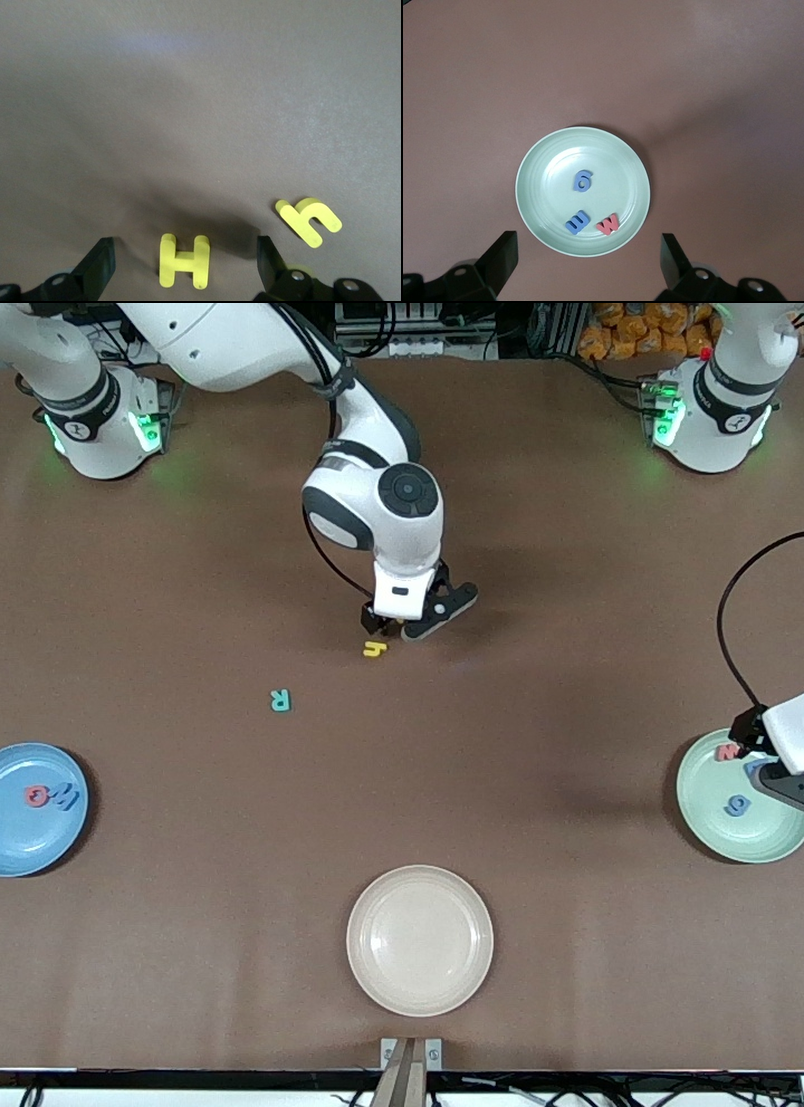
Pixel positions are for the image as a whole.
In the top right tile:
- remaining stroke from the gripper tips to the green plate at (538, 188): 8.4 in.
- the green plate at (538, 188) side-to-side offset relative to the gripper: 3.7 in to the left.
